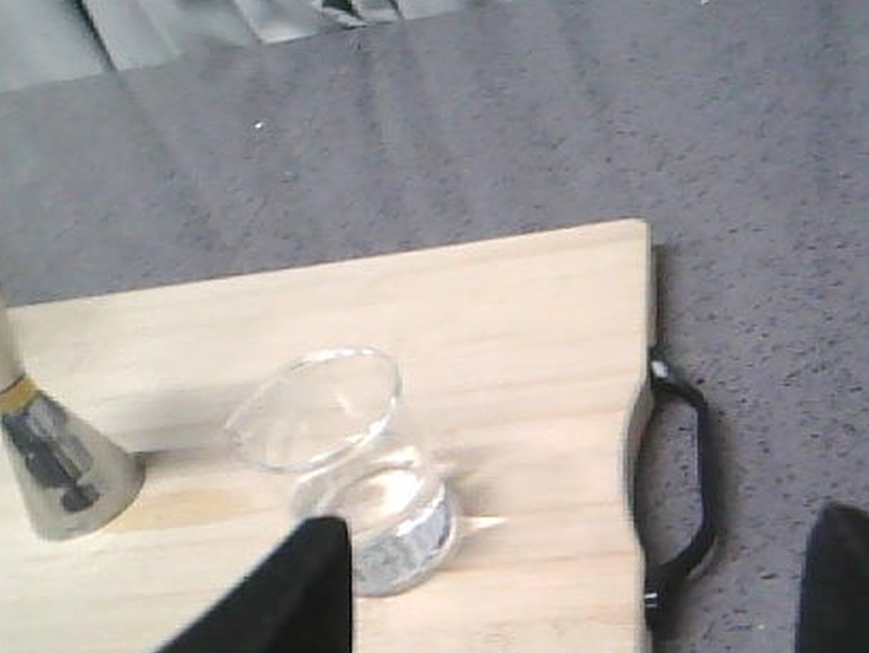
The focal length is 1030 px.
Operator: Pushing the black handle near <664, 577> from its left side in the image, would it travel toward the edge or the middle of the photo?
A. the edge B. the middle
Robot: A. the edge
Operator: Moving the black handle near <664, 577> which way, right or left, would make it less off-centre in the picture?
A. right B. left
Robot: B. left
